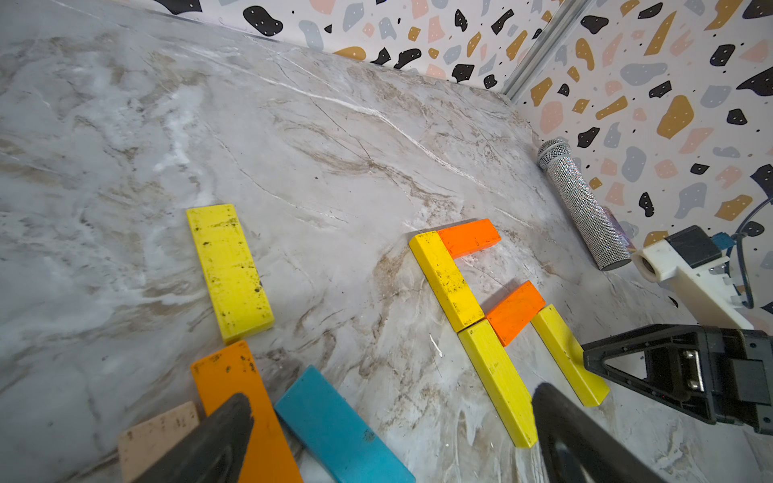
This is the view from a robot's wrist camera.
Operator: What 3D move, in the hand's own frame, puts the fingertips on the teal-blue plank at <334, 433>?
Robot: You'd move 1.1 inches to the left, 2.7 inches down and 1.2 inches forward.
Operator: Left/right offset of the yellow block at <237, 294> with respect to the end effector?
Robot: That's 3.5 inches to the left.
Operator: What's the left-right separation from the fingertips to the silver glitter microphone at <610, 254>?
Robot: My estimate is 12.6 inches to the right.
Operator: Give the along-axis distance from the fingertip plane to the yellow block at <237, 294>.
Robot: Around 3.0 inches to go.
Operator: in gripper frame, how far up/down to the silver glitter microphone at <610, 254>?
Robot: The gripper's vertical error to the silver glitter microphone at <610, 254>, expressed in its own frame, is 3.4 inches down.
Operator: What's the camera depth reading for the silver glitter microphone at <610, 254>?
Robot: That's 14.9 inches.
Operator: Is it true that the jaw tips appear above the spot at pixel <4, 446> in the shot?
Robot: Yes.
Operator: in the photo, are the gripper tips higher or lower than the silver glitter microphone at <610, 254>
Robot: In the photo, the gripper tips appear lower than the silver glitter microphone at <610, 254>.
